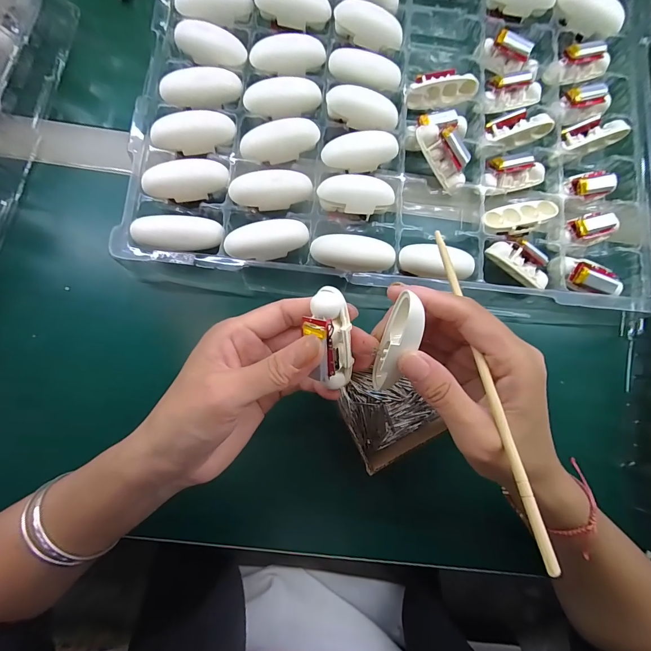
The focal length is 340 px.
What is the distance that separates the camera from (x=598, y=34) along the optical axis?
0.33 m

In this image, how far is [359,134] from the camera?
0.28 m

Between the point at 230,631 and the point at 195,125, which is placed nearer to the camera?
the point at 230,631

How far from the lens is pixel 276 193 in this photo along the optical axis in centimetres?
27.6

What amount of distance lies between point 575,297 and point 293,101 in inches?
11.68

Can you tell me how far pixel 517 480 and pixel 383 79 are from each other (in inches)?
13.08

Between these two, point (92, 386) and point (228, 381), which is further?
point (92, 386)

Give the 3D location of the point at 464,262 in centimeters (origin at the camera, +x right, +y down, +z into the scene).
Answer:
(11.9, -5.4, 28.9)

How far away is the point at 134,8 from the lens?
0.33m

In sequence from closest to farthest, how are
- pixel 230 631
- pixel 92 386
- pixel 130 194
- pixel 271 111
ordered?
pixel 230 631 → pixel 130 194 → pixel 271 111 → pixel 92 386

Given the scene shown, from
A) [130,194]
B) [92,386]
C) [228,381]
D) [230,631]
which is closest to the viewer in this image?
[228,381]

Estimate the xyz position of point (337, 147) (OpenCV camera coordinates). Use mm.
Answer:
(10, -149, 284)

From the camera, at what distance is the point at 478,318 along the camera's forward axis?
18.2 centimetres

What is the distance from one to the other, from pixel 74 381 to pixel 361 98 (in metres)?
0.41

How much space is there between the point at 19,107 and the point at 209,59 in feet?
0.58

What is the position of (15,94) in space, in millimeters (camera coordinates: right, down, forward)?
(-280, -208, 304)

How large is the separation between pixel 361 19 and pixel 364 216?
0.18m

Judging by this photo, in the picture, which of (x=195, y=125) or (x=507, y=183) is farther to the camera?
(x=507, y=183)

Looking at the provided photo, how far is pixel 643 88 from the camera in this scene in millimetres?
313

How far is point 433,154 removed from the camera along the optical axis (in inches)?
11.55

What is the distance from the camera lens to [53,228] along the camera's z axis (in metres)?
0.33

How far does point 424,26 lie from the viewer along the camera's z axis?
1.108 ft

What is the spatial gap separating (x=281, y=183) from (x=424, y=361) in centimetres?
18.6
